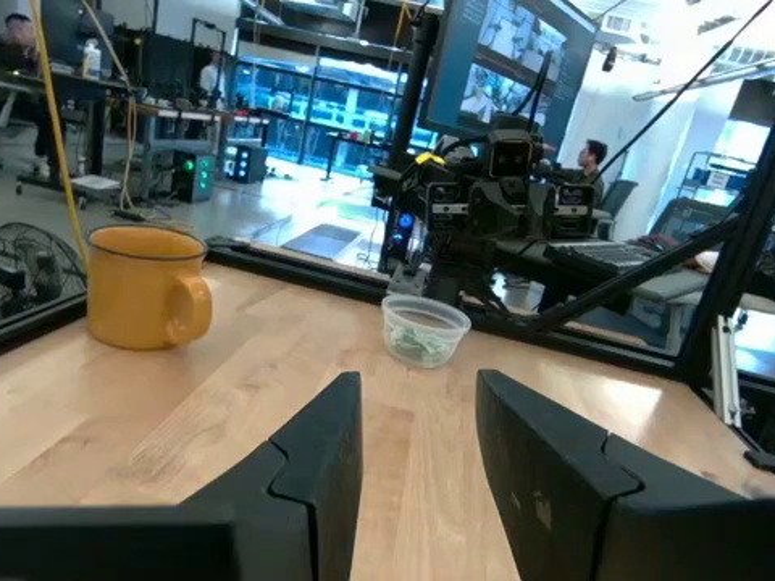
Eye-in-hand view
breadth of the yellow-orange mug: 4.3 inches
